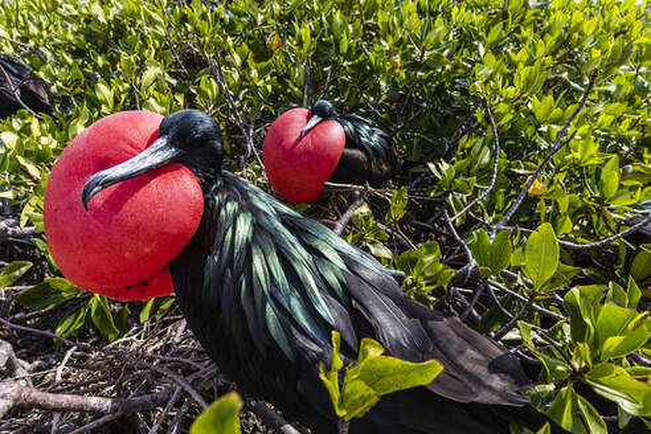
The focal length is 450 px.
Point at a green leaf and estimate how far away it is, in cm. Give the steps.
Pixel: (372, 377)
Opposite edges: (326, 385), (441, 365)
Span in the image = √((441 − 326)² + (385 − 365)²) = 117 px
Real span ≈ 9.1 cm
Distance from the camera = focal length × real span ÷ span in the image = 450 × 9.1 ÷ 117 = 35.0 cm
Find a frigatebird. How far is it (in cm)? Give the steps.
Pixel: (326, 151)
Opposite edges: (263, 152), (397, 150)
Span in the image = √((397 − 263)² + (152 − 150)²) = 134 px
Real span ≈ 35.9 cm
Distance from the camera = focal length × real span ÷ span in the image = 450 × 35.9 ÷ 134 = 120.6 cm
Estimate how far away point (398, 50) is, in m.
1.15
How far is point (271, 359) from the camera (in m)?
0.62
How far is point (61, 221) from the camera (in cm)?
59.6
